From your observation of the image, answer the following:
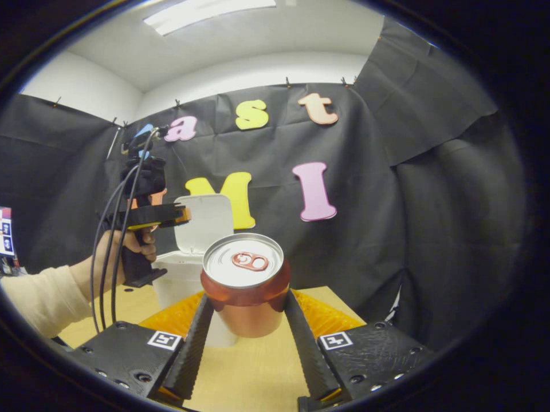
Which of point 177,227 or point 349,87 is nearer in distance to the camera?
point 177,227

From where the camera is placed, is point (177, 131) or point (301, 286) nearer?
point (301, 286)

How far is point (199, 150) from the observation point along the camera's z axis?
0.931 m

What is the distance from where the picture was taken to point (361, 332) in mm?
61

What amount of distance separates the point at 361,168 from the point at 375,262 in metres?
0.509

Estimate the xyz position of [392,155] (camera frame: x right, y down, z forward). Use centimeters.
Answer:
(57.6, -27.5, 71.8)

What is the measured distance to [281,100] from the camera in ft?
3.085

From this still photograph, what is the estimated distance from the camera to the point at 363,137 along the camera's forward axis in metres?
0.806

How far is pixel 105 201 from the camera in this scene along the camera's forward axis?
849 millimetres

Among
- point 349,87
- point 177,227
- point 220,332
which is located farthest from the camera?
point 349,87

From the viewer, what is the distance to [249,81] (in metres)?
1.041

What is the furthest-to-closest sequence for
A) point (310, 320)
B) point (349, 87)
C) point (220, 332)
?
point (349, 87), point (220, 332), point (310, 320)

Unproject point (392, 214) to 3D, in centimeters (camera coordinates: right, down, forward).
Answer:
(56.0, 3.8, 73.8)

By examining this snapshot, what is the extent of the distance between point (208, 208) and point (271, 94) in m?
0.935

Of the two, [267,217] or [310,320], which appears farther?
[267,217]

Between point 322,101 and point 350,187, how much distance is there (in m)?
0.592

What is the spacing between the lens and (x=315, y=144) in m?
0.855

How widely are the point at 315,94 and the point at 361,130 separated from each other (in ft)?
1.245

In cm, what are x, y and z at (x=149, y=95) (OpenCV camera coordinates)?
(-139.3, -150.3, 135.8)

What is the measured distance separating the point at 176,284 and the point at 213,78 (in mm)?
1850

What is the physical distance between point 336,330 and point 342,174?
2.699 feet

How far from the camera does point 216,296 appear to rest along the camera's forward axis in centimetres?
9.8

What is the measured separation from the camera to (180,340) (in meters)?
0.054
